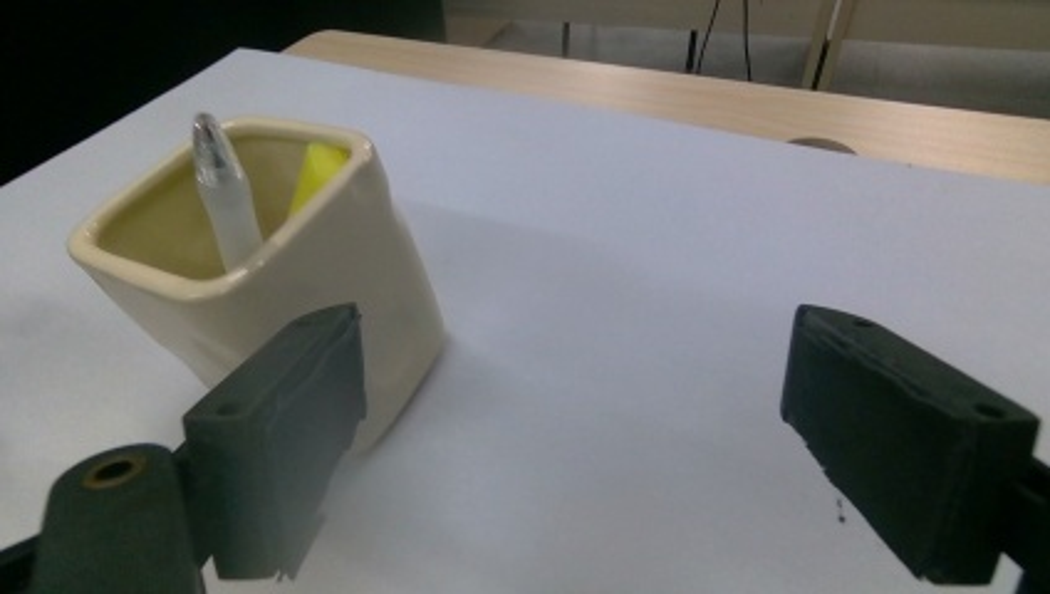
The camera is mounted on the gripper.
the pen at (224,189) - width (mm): 11
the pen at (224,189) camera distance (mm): 127
